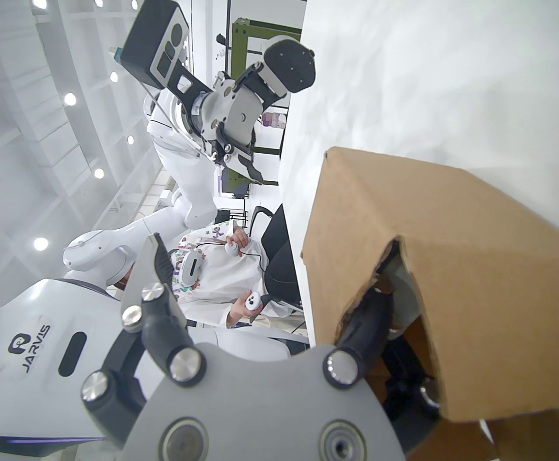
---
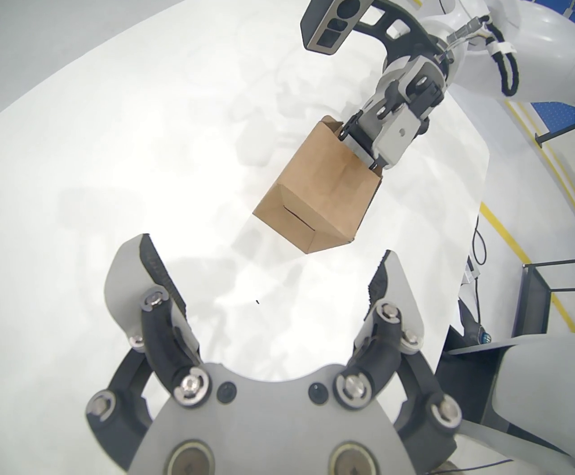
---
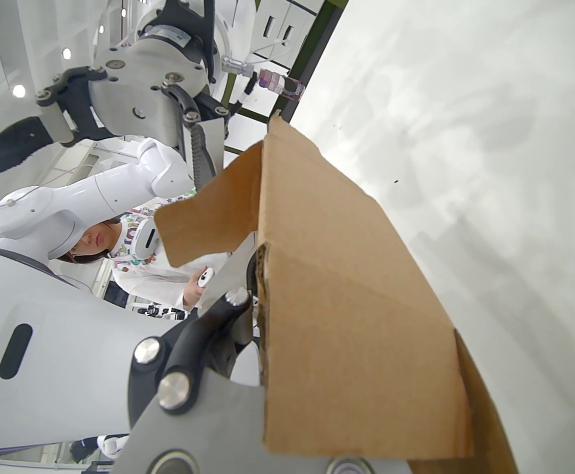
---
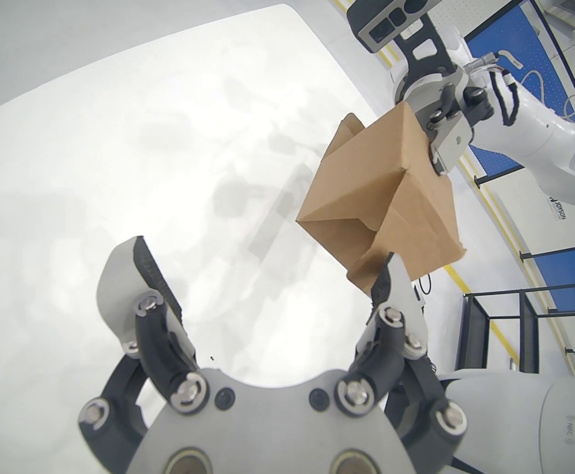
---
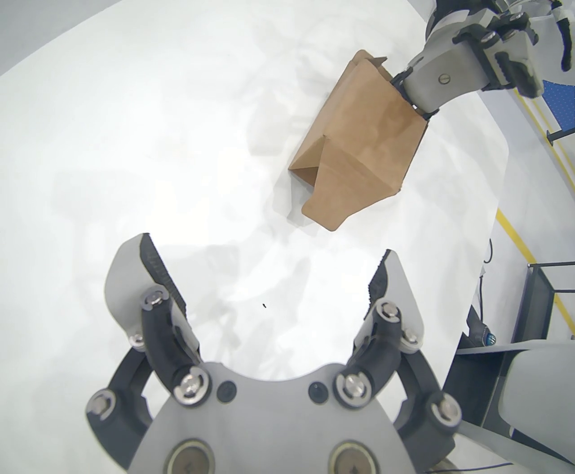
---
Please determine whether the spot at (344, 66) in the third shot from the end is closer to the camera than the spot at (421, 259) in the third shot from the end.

no

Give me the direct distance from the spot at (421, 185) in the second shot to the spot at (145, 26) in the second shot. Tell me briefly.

Just about 0.451 m.

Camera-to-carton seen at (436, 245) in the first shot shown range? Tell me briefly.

0.056 m, roughly.

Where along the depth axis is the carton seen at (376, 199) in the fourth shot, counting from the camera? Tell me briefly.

I'd say 0.137 m.

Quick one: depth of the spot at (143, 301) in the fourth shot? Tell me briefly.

Depth: 0.071 m.

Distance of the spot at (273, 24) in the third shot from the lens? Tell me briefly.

The depth is 1.118 m.

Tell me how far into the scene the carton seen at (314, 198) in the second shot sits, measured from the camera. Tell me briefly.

Estimated at 0.177 m.

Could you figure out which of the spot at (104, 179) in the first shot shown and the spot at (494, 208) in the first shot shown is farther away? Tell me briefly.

That's the spot at (104, 179) in the first shot shown.

